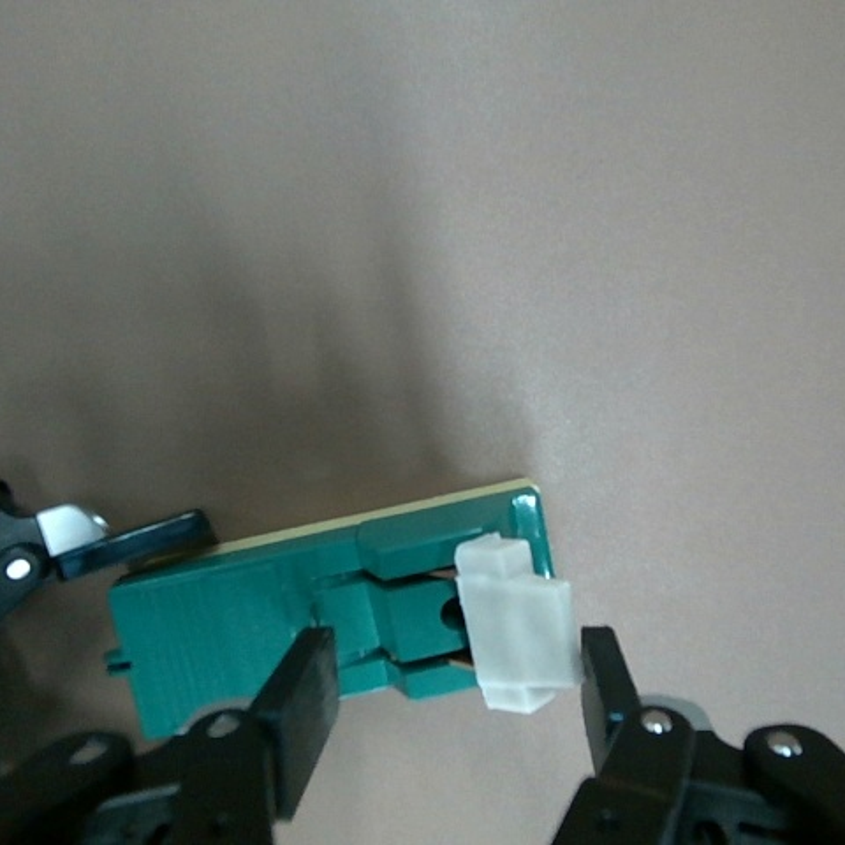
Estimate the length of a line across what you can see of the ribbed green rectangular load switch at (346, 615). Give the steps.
Actual size: about 12.6 cm
Edges: (110, 667), (552, 571)
Apparent size = sqrt((552 - 110)^2 + (667 - 571)^2) = 452 px
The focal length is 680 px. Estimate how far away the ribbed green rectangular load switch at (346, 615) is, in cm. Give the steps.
Depth = focal length * actual size / apparent size = 680 * 12.6 / 452 = 19.0 cm
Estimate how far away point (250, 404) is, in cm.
20.9
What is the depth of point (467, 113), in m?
0.210
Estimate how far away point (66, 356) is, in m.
0.202
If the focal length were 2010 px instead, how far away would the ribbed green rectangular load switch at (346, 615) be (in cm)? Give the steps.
Depth = focal length * actual size / apparent size = 2010 * 12.6 / 452 = 56.0 cm
